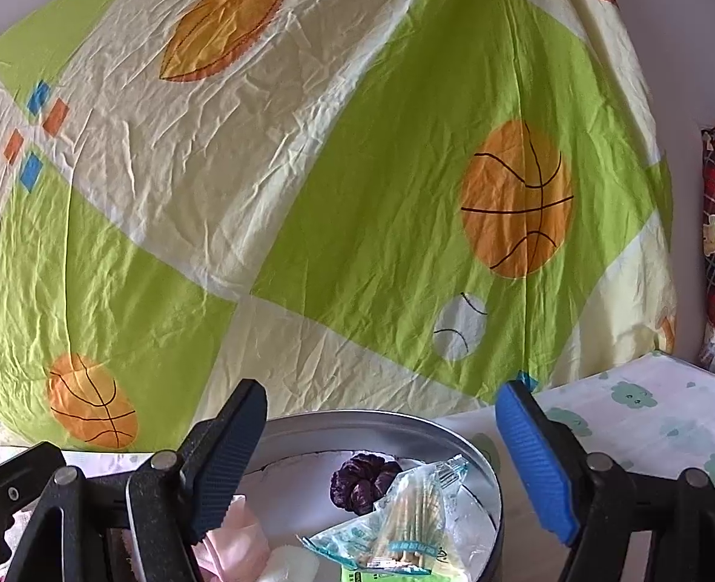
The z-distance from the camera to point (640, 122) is 308 mm.
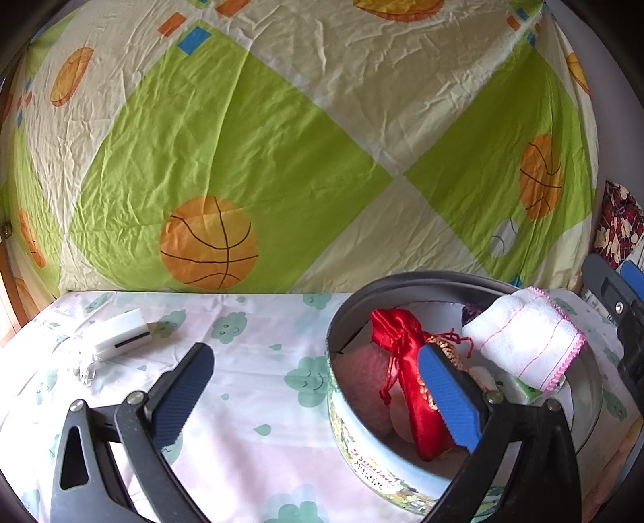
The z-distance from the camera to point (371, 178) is 276 mm.
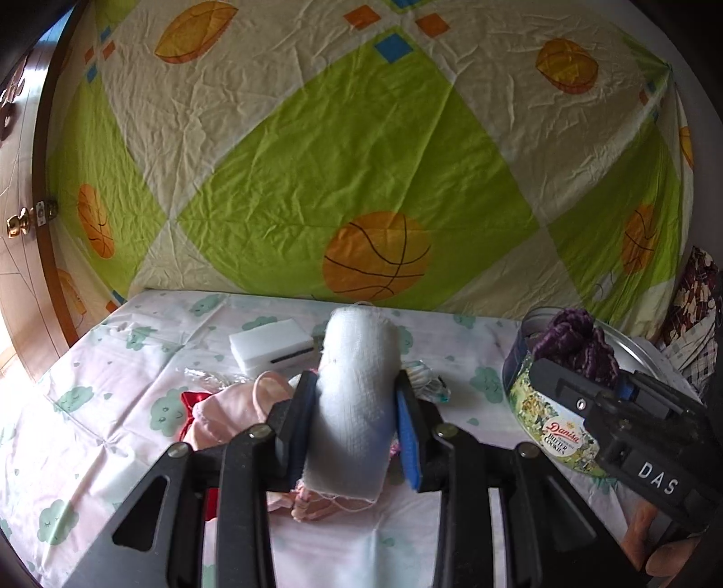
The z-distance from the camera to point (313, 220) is 339 mm.
